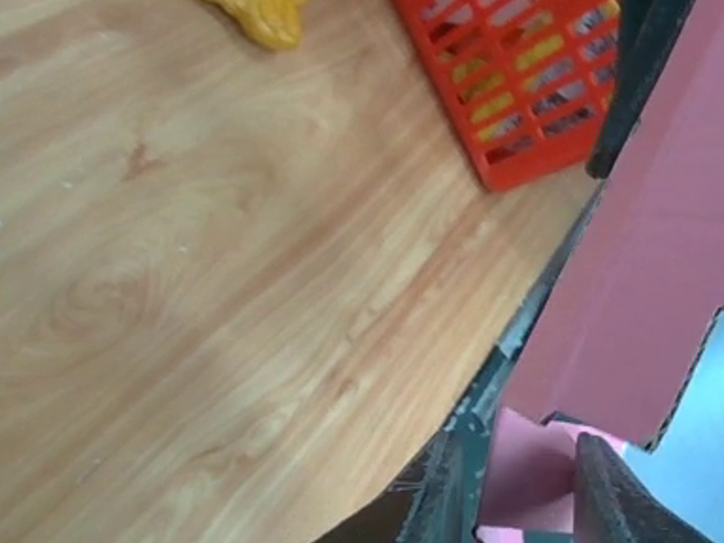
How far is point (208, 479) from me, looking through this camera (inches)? Approximately 14.4 inches.
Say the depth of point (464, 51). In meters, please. Approximately 0.532 meters.
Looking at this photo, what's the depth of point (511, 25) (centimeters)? Approximately 49.6 centimeters.
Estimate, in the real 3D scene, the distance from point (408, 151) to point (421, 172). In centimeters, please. Approximately 1.5 centimeters.
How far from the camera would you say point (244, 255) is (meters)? Approximately 0.421 meters.
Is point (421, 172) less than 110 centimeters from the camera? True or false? True.
